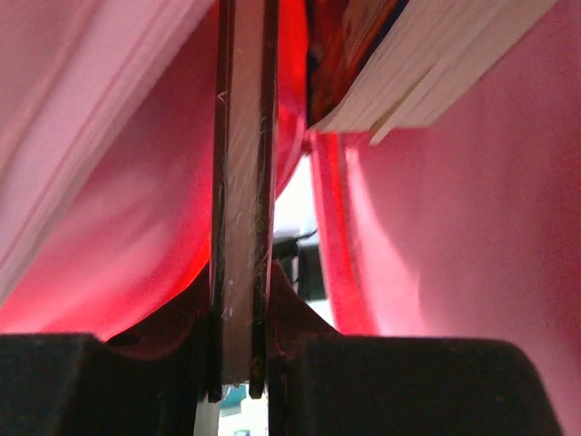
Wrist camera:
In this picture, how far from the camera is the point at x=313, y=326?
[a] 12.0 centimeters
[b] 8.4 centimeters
[b]
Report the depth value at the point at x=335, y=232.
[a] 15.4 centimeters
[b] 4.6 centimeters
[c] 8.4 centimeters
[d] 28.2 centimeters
[d]
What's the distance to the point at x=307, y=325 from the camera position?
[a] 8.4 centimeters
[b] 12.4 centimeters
[a]
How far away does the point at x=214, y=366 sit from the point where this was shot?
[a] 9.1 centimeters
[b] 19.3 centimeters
[a]
